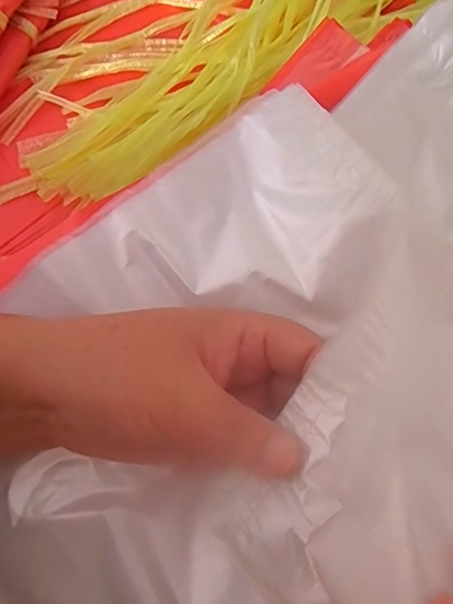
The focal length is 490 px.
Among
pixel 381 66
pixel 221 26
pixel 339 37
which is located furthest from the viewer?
pixel 221 26

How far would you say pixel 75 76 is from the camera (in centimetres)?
41.0

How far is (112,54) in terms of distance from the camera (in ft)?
1.343

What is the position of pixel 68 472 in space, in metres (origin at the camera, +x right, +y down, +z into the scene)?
(-0.080, 0.087, 0.267)

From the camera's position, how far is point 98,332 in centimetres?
21.4

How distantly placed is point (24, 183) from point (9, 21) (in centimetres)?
13.9

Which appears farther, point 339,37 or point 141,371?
point 339,37

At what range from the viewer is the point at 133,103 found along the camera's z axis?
14.98 inches

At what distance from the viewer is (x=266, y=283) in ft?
0.823

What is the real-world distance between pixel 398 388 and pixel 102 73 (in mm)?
349

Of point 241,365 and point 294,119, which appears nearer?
point 241,365

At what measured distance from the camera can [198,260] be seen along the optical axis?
26.5cm

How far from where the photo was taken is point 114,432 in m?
0.205

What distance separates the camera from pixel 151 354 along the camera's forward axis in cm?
20.6

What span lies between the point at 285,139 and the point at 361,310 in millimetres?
110

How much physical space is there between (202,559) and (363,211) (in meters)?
0.178

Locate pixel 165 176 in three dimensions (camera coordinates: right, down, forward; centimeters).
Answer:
(-3.4, -7.0, 27.3)

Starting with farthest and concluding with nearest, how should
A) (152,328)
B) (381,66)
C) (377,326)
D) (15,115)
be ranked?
(15,115) → (381,66) → (152,328) → (377,326)

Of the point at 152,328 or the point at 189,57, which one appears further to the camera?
the point at 189,57

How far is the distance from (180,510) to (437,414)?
0.429 ft

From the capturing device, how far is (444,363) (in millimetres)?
225

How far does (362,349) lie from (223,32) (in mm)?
298

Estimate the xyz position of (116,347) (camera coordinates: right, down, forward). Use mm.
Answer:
(-44, 18, 208)
